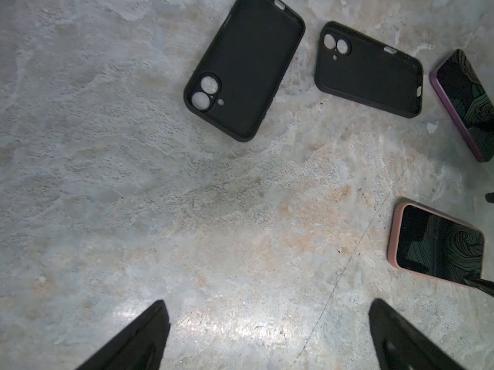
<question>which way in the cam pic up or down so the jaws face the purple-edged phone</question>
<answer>up</answer>
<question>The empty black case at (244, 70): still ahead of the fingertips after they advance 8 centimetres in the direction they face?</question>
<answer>yep</answer>
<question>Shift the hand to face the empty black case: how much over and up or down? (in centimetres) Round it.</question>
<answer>left 2 centimetres, up 9 centimetres</answer>
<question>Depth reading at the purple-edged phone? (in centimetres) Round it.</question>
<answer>29 centimetres</answer>
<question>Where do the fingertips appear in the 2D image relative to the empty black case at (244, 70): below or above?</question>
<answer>below</answer>
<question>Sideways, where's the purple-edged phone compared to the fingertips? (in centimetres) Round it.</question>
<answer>right 29 centimetres</answer>
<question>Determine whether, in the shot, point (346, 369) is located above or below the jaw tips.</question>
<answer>below</answer>
